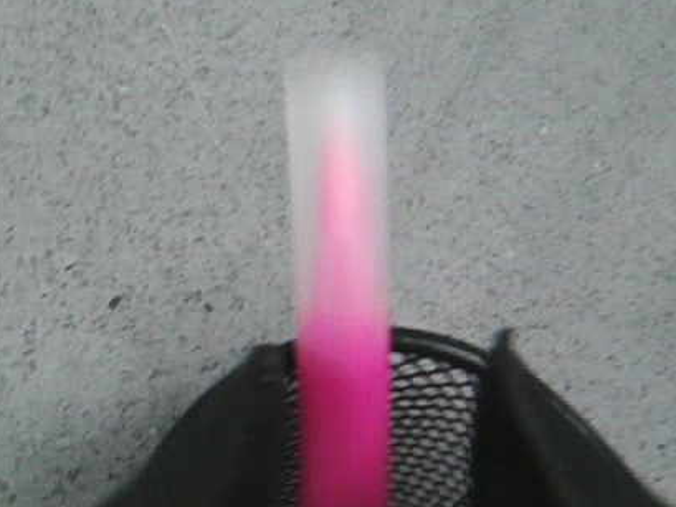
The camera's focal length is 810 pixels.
For this image, determine the depth of the point at 86,441.
It's 0.221 m away.
how far away is the point at 214,332 from the camera in this shot
Its depth is about 0.249 m.
Distance from the point at 589,425 to the point at 86,441?
Around 0.160 m, point to point.
